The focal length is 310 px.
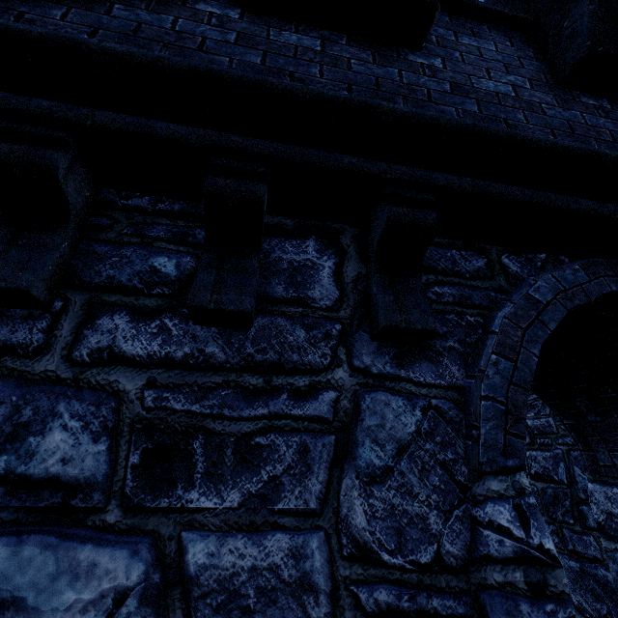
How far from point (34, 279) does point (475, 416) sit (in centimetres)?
230

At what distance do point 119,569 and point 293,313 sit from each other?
52.0 inches

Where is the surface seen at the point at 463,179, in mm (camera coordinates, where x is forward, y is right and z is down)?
(1899, 953, -798)

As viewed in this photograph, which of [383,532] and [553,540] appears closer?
[383,532]

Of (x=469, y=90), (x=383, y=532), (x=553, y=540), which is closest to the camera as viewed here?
(x=383, y=532)

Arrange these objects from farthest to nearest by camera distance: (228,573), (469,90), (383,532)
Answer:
(469,90) > (383,532) > (228,573)

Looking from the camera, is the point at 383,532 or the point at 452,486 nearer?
the point at 383,532

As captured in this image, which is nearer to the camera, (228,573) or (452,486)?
(228,573)

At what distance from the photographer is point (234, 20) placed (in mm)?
2041

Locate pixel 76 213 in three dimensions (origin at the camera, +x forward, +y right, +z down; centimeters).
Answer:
(168, -126, -52)

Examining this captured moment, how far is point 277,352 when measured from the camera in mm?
1677

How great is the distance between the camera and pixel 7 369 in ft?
4.64

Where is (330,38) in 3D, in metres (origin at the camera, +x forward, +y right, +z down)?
(2.17, 0.15, -1.90)

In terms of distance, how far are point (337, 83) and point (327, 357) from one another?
1723 mm

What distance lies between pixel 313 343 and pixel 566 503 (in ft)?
23.0

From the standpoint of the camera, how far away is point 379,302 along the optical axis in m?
1.73

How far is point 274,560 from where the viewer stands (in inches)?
51.4

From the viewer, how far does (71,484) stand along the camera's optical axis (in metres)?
1.29

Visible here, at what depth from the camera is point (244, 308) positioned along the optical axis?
154cm

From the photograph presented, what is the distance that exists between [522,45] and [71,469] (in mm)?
4360

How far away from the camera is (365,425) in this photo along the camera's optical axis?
160cm

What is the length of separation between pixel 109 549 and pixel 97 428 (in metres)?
0.48

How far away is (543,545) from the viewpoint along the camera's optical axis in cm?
136
